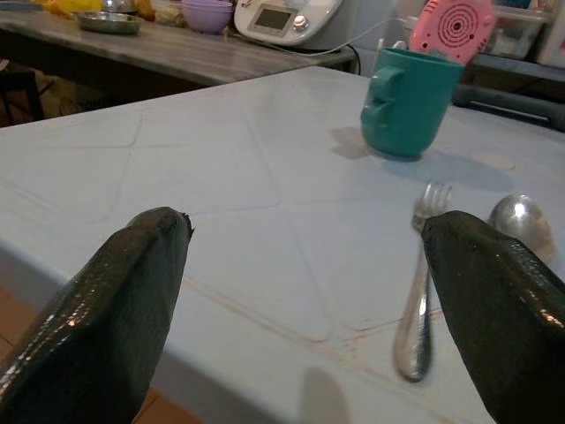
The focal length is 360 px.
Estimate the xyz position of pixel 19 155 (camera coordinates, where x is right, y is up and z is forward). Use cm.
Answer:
(-18.3, 3.5, 25.1)

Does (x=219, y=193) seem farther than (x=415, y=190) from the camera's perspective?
No

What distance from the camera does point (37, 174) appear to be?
0.233m

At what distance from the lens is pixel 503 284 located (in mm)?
67

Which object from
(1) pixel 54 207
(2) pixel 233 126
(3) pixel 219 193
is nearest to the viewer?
(1) pixel 54 207

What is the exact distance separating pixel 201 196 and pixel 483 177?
0.884 ft

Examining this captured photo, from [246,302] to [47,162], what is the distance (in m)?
0.185

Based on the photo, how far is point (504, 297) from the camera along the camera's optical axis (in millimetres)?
67

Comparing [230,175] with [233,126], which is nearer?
[230,175]

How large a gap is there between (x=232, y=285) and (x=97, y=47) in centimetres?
69.3

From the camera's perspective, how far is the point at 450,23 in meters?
0.632

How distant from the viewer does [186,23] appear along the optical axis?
3.528ft

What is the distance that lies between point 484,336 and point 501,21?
79.2 centimetres

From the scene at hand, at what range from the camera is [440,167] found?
34.9 cm

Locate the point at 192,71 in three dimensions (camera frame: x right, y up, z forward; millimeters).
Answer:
(-144, 220, 585)

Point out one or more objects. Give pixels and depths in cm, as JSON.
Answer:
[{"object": "mug", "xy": [409, 102], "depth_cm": 31.0}]

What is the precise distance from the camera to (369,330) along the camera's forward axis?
6.24 inches

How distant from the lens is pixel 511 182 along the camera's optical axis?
1.114ft
